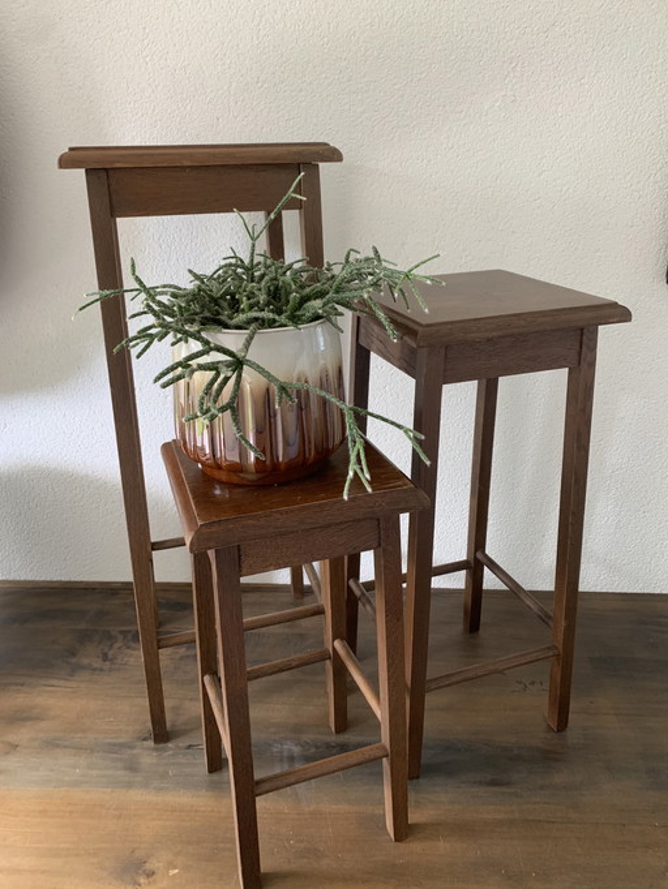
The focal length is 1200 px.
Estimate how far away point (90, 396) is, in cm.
131.4
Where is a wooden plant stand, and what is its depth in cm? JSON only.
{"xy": [179, 194], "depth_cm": 101.4}
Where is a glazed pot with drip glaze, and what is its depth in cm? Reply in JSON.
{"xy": [261, 411], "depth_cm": 90.5}
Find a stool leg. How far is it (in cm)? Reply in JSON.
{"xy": [422, 546], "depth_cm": 103.4}
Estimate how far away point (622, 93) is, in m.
1.191
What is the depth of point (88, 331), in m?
1.282
